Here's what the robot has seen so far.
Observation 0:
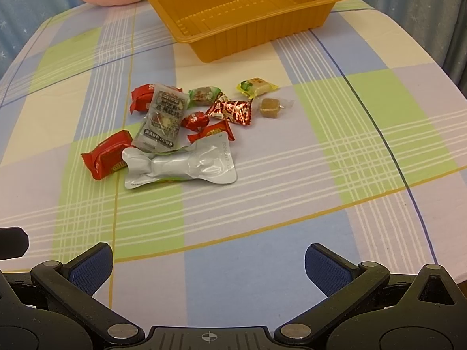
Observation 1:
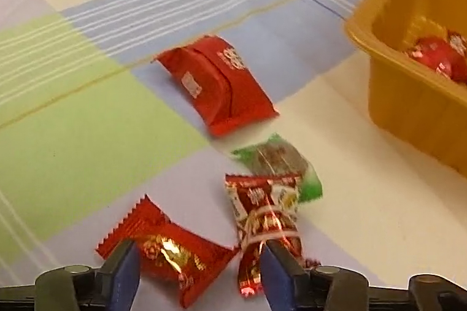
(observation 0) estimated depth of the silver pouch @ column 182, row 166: 28.6 centimetres.
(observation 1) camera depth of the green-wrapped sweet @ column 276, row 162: 21.0 centimetres.
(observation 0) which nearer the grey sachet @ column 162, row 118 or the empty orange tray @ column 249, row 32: The grey sachet.
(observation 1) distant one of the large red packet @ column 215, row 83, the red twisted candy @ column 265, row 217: The large red packet.
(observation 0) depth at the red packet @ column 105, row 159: 30.3 centimetres.
